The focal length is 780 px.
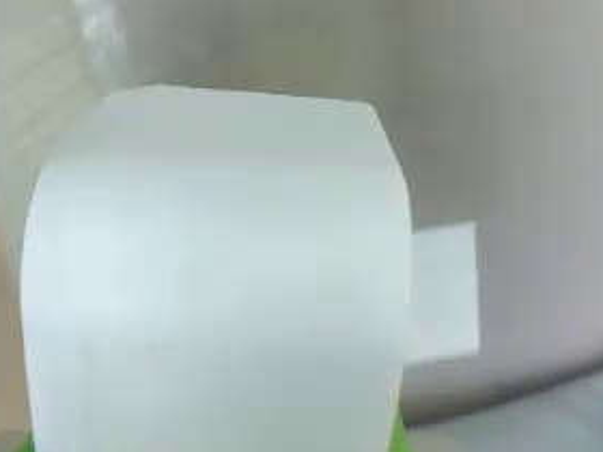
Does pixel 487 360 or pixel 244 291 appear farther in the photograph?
pixel 487 360

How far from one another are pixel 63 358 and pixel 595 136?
21.3cm

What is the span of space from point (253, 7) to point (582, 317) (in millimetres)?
162

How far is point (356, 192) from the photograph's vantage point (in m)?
0.09

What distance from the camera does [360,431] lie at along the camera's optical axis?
0.295 ft

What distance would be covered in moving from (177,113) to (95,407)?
1.51 inches

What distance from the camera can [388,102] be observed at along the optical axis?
24.3 cm

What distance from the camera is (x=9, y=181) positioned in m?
0.18

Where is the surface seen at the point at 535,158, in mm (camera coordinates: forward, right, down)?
(252, 78, -21)

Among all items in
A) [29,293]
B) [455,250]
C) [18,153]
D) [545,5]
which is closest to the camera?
[29,293]

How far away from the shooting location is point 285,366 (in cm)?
8.6

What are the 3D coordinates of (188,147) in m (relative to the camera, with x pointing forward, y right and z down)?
(0.087, -0.013, -0.009)

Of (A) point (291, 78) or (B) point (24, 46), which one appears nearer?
(B) point (24, 46)

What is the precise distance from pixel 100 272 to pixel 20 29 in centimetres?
11.8

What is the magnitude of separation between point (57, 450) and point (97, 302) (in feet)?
0.07

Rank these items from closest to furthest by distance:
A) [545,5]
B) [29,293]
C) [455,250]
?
[29,293] < [545,5] < [455,250]

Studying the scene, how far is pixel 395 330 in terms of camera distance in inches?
3.41

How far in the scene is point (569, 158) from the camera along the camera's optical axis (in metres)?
0.25

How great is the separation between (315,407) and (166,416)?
0.055 feet

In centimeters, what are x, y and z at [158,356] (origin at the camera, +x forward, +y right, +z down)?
(8.4, -1.5, 1.4)

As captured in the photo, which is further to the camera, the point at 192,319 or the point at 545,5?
the point at 545,5

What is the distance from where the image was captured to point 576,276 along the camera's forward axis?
0.27 m

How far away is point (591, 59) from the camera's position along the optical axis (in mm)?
239
